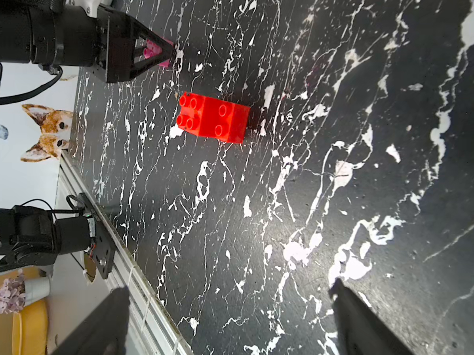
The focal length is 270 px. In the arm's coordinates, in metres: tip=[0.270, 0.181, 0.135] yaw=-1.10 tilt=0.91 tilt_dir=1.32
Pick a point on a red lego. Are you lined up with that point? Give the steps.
Red lego: at (215, 118)
Where the gripper would land if it went straight down: (360, 241)
Offset right in the image ≈ -0.100 m
Offset up in the image ≈ 0.087 m
Image right, in the arm's axes = (cos(yaw), sin(yaw)) = (cos(-1.10), sin(-1.10)) = (0.454, -0.891)
Image up, in the arm's axes = (-sin(yaw), cos(yaw)) = (0.891, 0.454)
Move = offset right × image right + offset up × image up = -0.100 × (0.454, -0.891) + 0.087 × (0.891, 0.454) = (0.032, 0.129) m
Goal = tip + move = (0.270, 0.181) + (0.032, 0.129) = (0.302, 0.310) m
Distance to move = √(0.032² + 0.129²) = 0.133 m
Lined up (within 0.02 m)? 0.133 ≥ 0.02, so no
